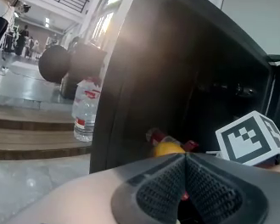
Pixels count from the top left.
(1) Range to the point at (x=244, y=22) in inches?
Solution: Around 36.8 inches
(2) Where along the depth axis is the point at (x=159, y=100), counting from the camera in inches?
Solution: Around 19.6 inches
(3) What's the z-distance of the point at (x=259, y=74) from the camera in inches?
Solution: Around 9.1 inches
(4) distance camera the point at (x=224, y=155)
In inches, please.
Solution: Around 5.0 inches
(5) depth of the point at (x=243, y=95)
In inches, please.
Solution: Around 10.6 inches
